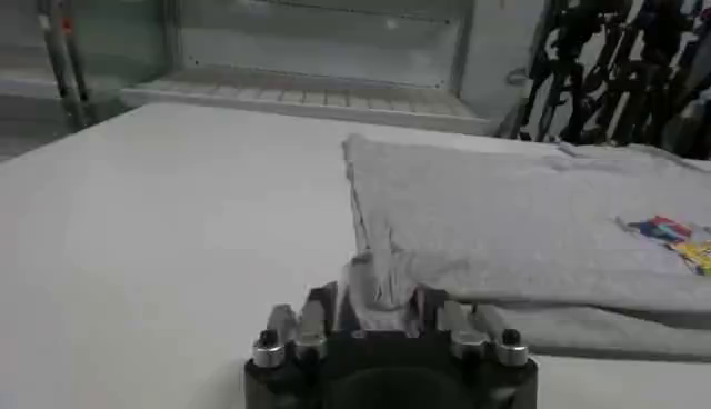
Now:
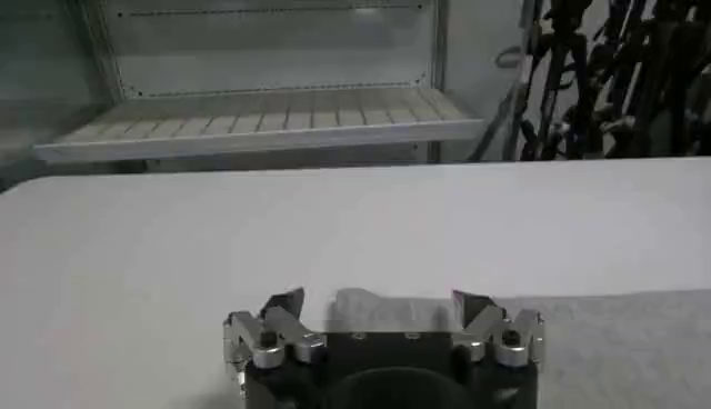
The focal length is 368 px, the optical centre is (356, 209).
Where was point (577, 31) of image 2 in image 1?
[576, 60]
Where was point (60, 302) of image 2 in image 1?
[213, 159]
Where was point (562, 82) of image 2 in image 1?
[560, 100]
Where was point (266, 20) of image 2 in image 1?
[316, 15]
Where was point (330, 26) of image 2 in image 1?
[369, 28]
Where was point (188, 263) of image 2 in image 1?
[288, 154]
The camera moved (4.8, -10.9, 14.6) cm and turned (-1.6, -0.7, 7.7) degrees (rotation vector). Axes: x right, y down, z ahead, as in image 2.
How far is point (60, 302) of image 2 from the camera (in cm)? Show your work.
Same point in image 1: (213, 159)
Lens distortion: small
Without the rotation = (213, 159) rotated by (1.6, 0.7, -7.7) degrees = (212, 168)
Shift in x = 212 − 60 = 152 px
Pixels from centre = 212 − 356 = -144 px
Depth = (focal length × move right − pixels from centre × move ahead) ÷ shift = (368 × 4.8 − (-144) × 14.6) ÷ 152 = (1766.4 − (-2102.4)) ÷ 152 = 3868.8 ÷ 152 = 25.5 cm
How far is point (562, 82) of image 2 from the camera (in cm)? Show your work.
Same point in image 1: (560, 100)
Lens distortion: small
Without the rotation = (560, 100) rotated by (1.6, 0.7, -7.7) degrees = (550, 61)
Shift in y = 61 − 82 = -21 px
Pixels from centre = 61 − 209 = -148 px
Depth = (focal length × move down − pixels from centre × move ahead) ÷ shift = (368 × (-10.9) − (-148) × 14.6) ÷ (-21) = (-4011.2 − (-2160.8)) ÷ (-21) = -1850.4 ÷ (-21) = 88.1 cm
